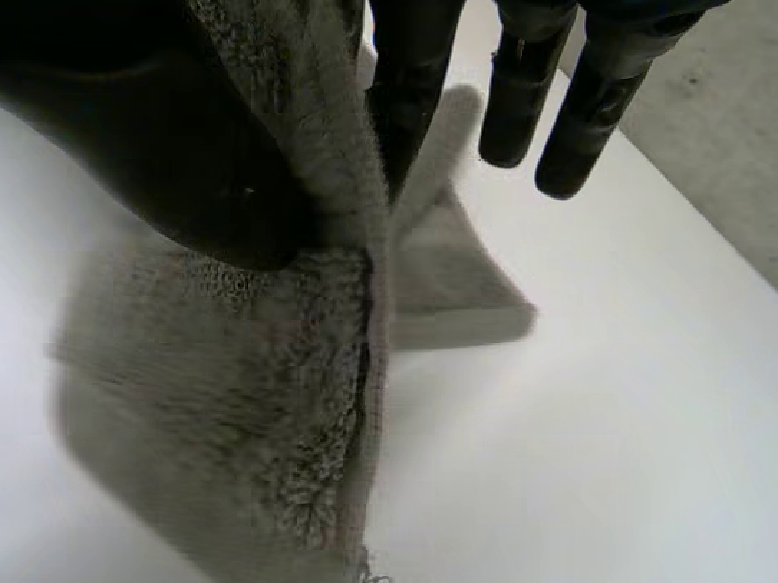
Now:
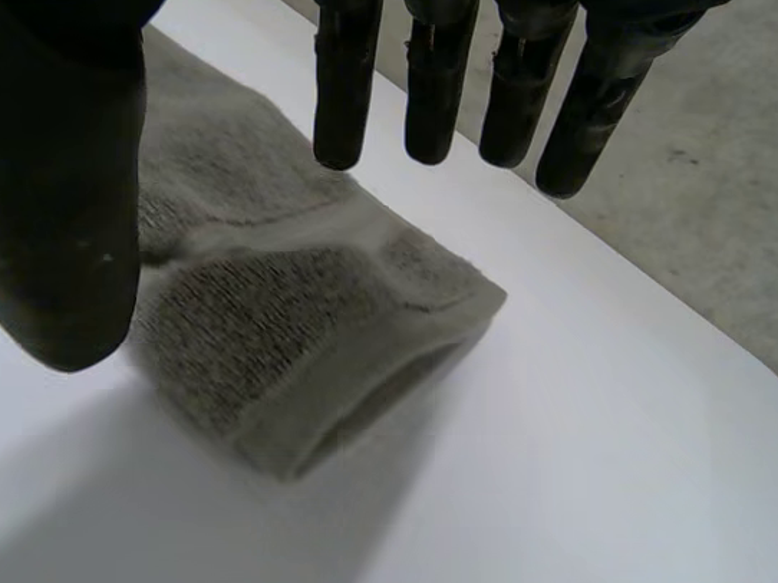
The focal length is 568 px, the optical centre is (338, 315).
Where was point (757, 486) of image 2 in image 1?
out of view
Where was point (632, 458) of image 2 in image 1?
[723, 523]
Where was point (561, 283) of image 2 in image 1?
[703, 330]
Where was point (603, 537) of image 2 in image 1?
out of view
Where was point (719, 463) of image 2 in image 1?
out of view
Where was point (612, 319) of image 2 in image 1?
[750, 377]
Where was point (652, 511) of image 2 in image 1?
[727, 578]
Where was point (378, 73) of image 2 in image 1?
[562, 75]
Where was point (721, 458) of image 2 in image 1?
out of view
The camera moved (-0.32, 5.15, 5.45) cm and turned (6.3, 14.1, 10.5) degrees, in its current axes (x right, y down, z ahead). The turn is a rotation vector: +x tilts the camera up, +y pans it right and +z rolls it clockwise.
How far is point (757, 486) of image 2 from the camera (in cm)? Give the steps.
Same point in image 1: out of view, so can't triangulate
Estimated depth ≈ 41.7 cm
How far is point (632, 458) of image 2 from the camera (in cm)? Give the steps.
Same point in image 1: (723, 523)
Lens distortion: small
With the camera's turn undone = (723, 523) rotated by (-6.3, -14.1, -10.5) degrees = (588, 508)
Parallax in y = 508 - 458 = 50 px
Pixels from centre = 508 - 315 = 193 px
Depth = (focal length × move down - pixels from centre × move ahead) / parallax = (568 × 5.15 - 193 × 5.45) / 50 = (2925.2 - 1051.85) / 50 = 1873.35 / 50 = 37.5 cm
